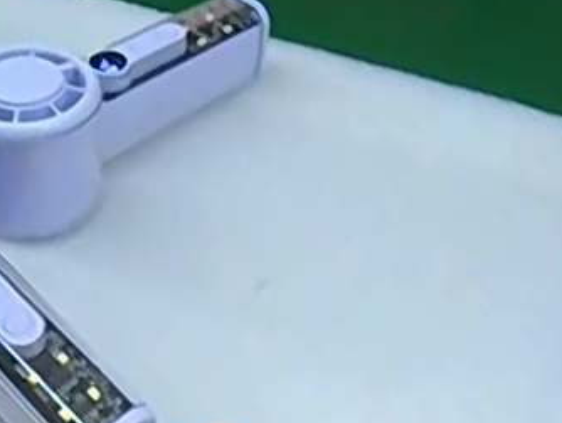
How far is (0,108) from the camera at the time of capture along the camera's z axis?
347 millimetres

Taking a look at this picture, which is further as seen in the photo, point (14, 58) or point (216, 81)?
point (216, 81)

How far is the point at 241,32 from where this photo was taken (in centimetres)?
42.8

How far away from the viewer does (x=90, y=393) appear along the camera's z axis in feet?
0.96

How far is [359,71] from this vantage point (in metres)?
0.46

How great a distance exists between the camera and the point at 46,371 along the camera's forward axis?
294mm

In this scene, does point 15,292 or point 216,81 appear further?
point 216,81

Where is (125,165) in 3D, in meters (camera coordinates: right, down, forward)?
(-0.066, -0.019, 0.402)

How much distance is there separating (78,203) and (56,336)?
0.10 metres

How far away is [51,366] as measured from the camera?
295 mm

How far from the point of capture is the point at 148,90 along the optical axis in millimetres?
397

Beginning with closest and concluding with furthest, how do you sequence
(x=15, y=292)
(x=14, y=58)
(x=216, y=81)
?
(x=15, y=292) → (x=14, y=58) → (x=216, y=81)

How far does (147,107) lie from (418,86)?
0.14 meters

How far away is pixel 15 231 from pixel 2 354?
0.290ft

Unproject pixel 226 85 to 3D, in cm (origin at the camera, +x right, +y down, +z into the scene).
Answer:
(-2.5, -5.7, 43.1)

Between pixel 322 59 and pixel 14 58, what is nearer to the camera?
pixel 14 58

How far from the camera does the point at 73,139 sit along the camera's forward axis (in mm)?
381

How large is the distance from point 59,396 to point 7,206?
106 mm

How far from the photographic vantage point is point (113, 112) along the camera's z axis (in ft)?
1.28

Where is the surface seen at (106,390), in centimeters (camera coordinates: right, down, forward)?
(-5.4, 5.6, 29.3)

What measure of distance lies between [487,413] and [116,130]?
0.18 metres

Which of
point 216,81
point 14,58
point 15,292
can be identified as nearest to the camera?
point 15,292

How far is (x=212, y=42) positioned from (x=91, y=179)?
0.08 m
